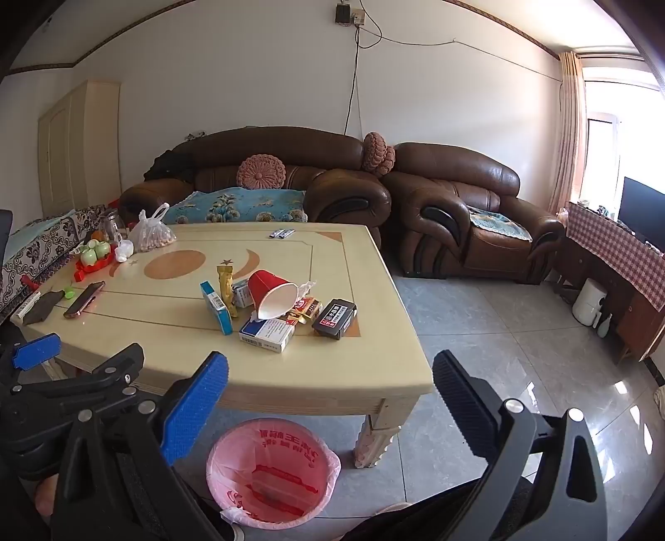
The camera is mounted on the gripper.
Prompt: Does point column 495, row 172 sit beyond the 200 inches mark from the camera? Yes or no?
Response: no

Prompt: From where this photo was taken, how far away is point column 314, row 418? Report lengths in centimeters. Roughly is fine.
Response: 76 centimeters

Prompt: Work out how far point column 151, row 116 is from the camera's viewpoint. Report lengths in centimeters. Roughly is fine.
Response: 169 centimeters

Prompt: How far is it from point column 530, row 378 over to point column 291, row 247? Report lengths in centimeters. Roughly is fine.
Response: 122 centimeters

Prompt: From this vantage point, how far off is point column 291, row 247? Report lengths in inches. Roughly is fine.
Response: 32 inches

